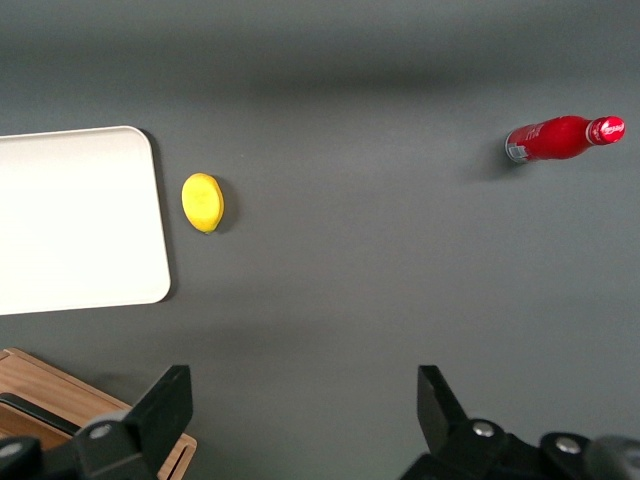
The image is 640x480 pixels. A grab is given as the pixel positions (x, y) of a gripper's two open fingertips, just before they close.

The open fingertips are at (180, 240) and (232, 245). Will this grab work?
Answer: No

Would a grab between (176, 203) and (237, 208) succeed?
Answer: Yes

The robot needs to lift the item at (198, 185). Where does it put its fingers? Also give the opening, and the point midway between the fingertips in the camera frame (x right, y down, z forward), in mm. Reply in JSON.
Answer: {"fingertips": [[180, 200], [233, 203]], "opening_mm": 79, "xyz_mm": [-175, -57, 572]}

